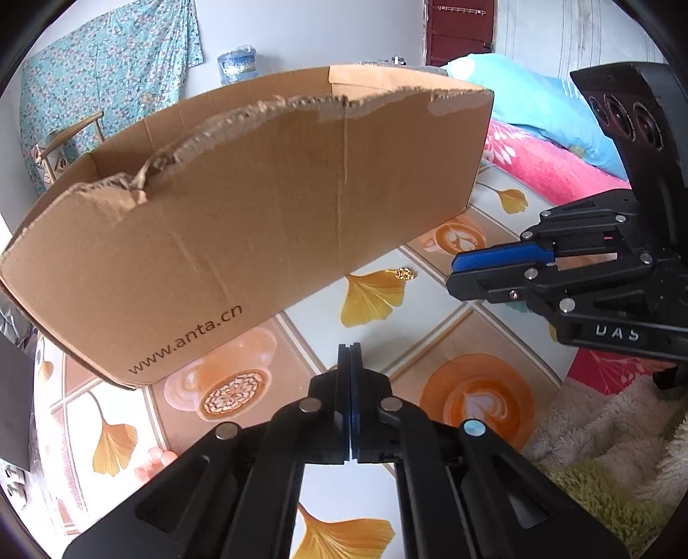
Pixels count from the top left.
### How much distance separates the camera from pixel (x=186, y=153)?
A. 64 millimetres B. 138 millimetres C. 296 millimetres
A

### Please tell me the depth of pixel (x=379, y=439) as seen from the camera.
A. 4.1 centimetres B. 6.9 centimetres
B

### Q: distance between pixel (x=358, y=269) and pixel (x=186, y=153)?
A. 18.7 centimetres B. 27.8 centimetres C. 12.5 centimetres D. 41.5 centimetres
C

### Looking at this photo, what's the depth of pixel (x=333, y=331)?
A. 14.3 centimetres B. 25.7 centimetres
A

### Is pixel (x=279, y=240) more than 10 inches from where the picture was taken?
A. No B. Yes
A

